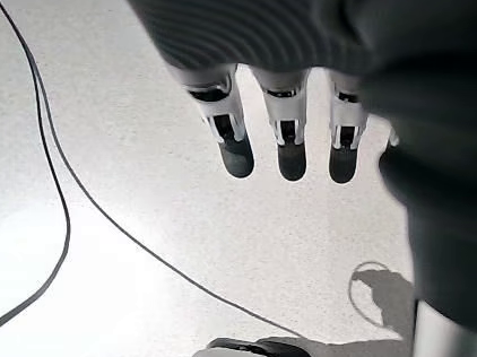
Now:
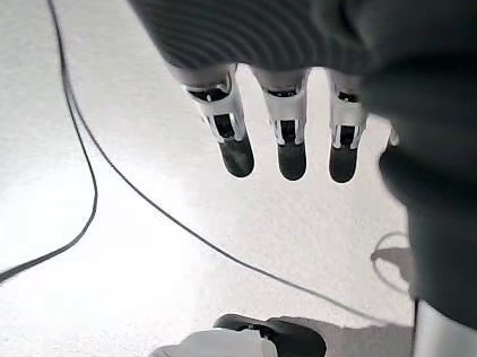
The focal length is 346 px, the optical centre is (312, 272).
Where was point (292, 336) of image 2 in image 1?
[282, 354]
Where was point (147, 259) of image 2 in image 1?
[136, 291]
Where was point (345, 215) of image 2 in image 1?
[322, 238]
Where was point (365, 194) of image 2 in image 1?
[342, 219]
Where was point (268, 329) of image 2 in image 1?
[259, 349]
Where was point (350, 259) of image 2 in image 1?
[331, 278]
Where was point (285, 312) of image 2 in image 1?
[273, 333]
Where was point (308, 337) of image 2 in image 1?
[296, 354]
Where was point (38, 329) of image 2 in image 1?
out of view
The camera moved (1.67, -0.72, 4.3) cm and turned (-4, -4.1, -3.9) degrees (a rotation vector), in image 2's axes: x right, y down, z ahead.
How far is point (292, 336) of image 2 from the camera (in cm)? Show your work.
In image 1: (282, 354)
Lens distortion: small
Corrected for the turn = (282, 354) rotated by (4, 4.1, 3.9) degrees = (302, 327)
Parallax in x = 302 - 292 = 10 px
Pixels from centre = 302 - 312 = -10 px
Depth = (focal length * move right - pixels from centre * move ahead) / parallax = (346 * 1.67 - (-10) * 4.3) / 10 = (577.82 - (-43)) / 10 = 620.82 / 10 = 62.1 cm
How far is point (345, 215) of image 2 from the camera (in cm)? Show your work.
In image 1: (322, 238)
Lens distortion: small
Corrected for the turn = (322, 238) rotated by (4, 4.1, 3.9) degrees = (350, 215)
Parallax in x = 350 - 345 = 5 px, too small to triangulate
Depth by eye: about 67.8 cm
